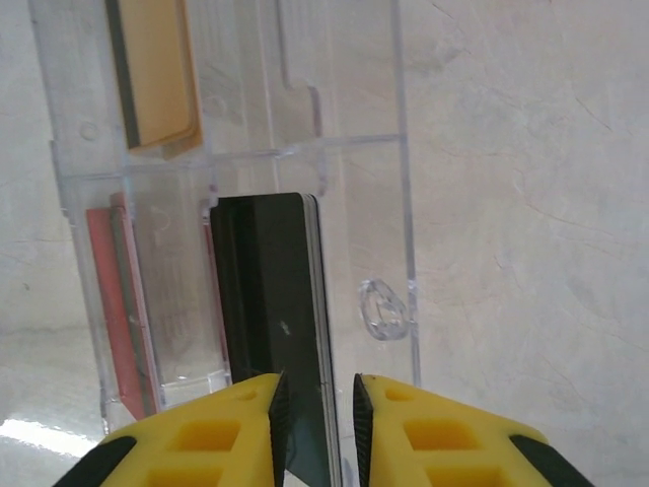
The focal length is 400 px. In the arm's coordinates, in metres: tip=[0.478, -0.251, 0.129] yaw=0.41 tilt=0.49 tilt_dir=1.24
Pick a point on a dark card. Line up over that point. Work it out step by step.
Dark card: at (269, 294)
Going straight down, the gripper lands at: (316, 388)
Error right in the picture ≈ -0.007 m
Error up in the picture ≈ 0.021 m
Picture right, in the arm's axes = (cos(yaw), sin(yaw)) = (cos(0.41), sin(0.41)) = (0.917, 0.399)
Picture up, in the arm's axes = (-sin(yaw), cos(yaw)) = (-0.399, 0.917)
Move = error right × picture right + error up × picture up = -0.007 × (0.917, 0.399) + 0.021 × (-0.399, 0.917) = (-0.015, 0.016) m
New position = tip + move = (0.478, -0.251) + (-0.015, 0.016) = (0.463, -0.235) m
Length of the move = √((-0.015)² + 0.016²) = 0.022 m
Already lined up (within 0.02 m)? 0.022 ≥ 0.02, so no
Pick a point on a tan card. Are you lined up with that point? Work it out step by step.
Tan card: at (157, 71)
Going straight down, the gripper lands at: (316, 388)
Error right in the picture ≈ -0.034 m
Error up in the picture ≈ 0.083 m
Picture right, in the arm's axes = (cos(yaw), sin(yaw)) = (cos(0.41), sin(0.41)) = (0.917, 0.399)
Picture up, in the arm's axes = (-sin(yaw), cos(yaw)) = (-0.399, 0.917)
Move = error right × picture right + error up × picture up = -0.034 × (0.917, 0.399) + 0.083 × (-0.399, 0.917) = (-0.064, 0.063) m
New position = tip + move = (0.478, -0.251) + (-0.064, 0.063) = (0.414, -0.188) m
Length of the move = √((-0.064)² + 0.063²) = 0.090 m
Lined up (within 0.02 m)? 0.090 ≥ 0.02, so no
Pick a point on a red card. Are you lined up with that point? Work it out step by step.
Red card: at (106, 294)
Going straight down, the gripper lands at: (316, 388)
Error right in the picture ≈ -0.060 m
Error up in the picture ≈ 0.008 m
Picture right, in the arm's axes = (cos(yaw), sin(yaw)) = (cos(0.41), sin(0.41)) = (0.917, 0.399)
Picture up, in the arm's axes = (-sin(yaw), cos(yaw)) = (-0.399, 0.917)
Move = error right × picture right + error up × picture up = -0.060 × (0.917, 0.399) + 0.008 × (-0.399, 0.917) = (-0.058, -0.017) m
New position = tip + move = (0.478, -0.251) + (-0.058, -0.017) = (0.420, -0.268) m
Length of the move = √((-0.058)² + (-0.017)²) = 0.060 m
Lined up (within 0.02 m)? 0.060 ≥ 0.02, so no
